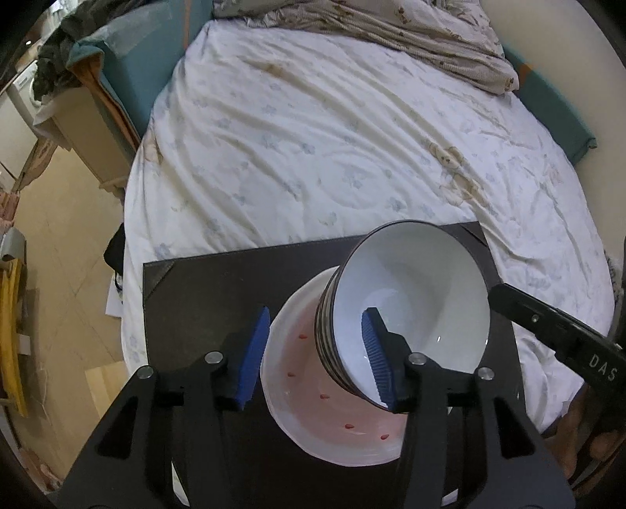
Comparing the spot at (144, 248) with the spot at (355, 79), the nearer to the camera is the spot at (144, 248).
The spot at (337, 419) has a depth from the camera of 18.0 cm.
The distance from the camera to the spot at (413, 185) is 32.8 cm.
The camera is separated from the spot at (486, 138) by 40.6 cm.
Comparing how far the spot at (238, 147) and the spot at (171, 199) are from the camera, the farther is the spot at (238, 147).
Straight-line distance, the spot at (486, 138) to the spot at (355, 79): 32.8 cm.
